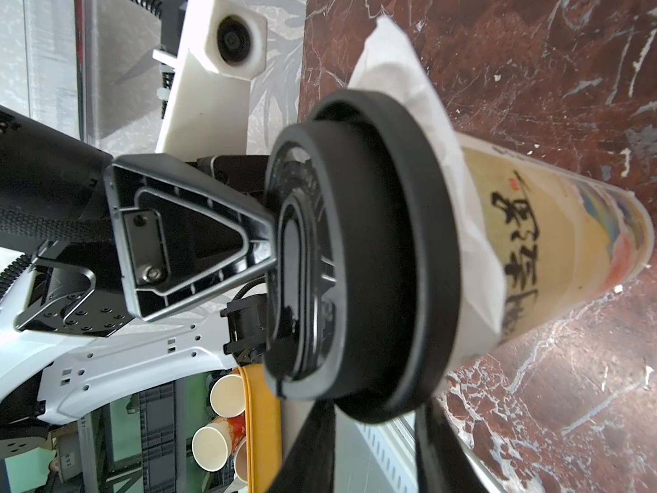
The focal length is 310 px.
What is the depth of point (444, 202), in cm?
6.2
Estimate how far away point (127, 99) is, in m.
0.544
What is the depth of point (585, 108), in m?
0.190
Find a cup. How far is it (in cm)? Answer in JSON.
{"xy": [218, 439], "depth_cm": 65.9}
